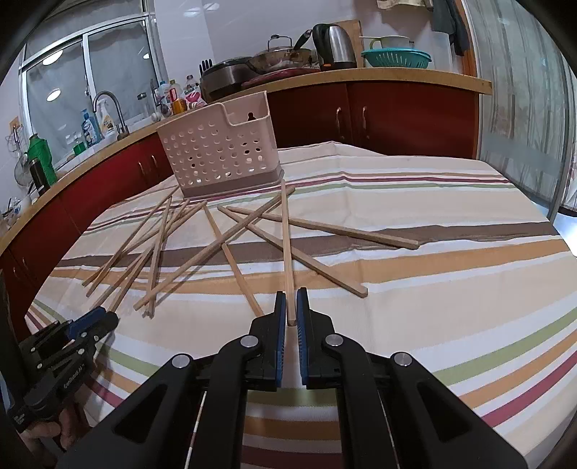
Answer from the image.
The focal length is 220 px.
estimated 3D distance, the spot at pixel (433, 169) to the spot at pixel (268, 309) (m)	0.331
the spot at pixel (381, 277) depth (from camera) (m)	0.160
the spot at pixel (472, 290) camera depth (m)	0.126
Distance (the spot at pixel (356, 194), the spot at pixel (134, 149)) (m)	0.887
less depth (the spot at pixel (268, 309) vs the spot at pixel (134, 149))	spot at pixel (268, 309)
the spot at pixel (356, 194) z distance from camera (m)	0.263
